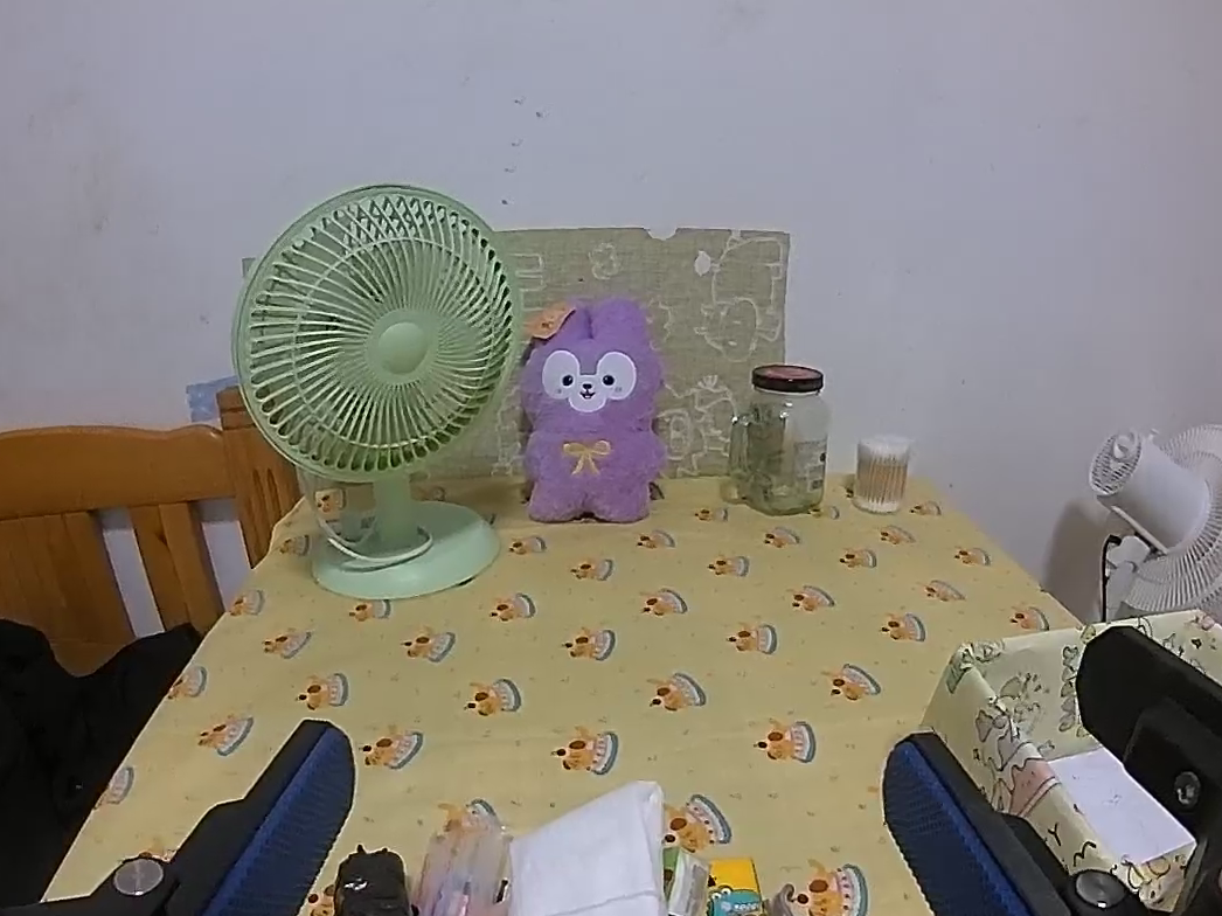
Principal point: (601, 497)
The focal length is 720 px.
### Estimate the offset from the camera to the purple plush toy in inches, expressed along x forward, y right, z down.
(26.6, -0.9, -5.6)

